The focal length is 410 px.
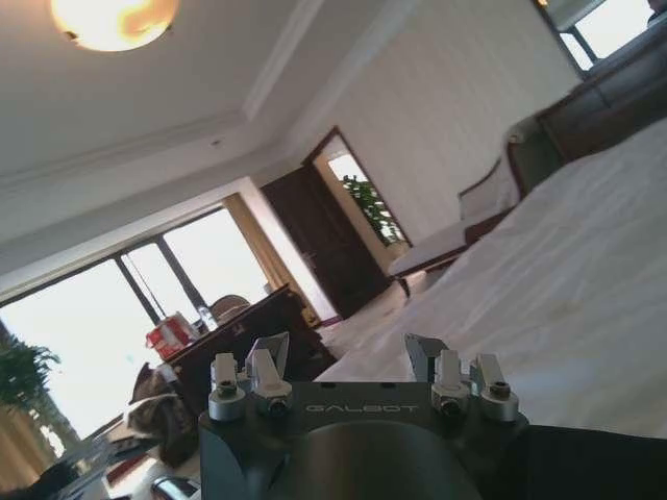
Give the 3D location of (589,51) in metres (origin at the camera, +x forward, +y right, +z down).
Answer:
(2.838, 1.842, -1.435)

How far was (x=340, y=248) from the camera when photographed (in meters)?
5.24

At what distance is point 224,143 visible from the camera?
14.138ft

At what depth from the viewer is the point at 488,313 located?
63.4 cm

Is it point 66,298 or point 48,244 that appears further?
point 66,298

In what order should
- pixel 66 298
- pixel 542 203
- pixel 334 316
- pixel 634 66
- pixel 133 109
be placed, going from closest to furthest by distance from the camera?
pixel 542 203
pixel 634 66
pixel 133 109
pixel 66 298
pixel 334 316

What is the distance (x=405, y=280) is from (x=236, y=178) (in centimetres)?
233.9

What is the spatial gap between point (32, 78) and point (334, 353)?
2.91m

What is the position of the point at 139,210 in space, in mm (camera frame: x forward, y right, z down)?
(4180, -1941, -451)

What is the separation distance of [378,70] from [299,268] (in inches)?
95.96

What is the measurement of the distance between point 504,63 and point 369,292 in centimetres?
296.6

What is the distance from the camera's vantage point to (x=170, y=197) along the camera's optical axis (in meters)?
4.39

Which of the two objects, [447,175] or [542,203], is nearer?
[542,203]

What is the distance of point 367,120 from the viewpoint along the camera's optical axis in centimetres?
442.4

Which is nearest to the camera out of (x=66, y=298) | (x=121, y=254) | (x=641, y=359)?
(x=641, y=359)

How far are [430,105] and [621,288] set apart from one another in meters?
3.73

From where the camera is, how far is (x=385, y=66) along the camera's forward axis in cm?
399.4

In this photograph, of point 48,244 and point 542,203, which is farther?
point 48,244

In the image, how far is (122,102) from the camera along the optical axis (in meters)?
2.88

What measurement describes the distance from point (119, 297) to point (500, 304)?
14.676 ft

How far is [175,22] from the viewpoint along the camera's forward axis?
248.4cm

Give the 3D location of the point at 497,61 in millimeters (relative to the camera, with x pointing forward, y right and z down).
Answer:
(3282, 1380, -1570)

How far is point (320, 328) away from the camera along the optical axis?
526.9cm
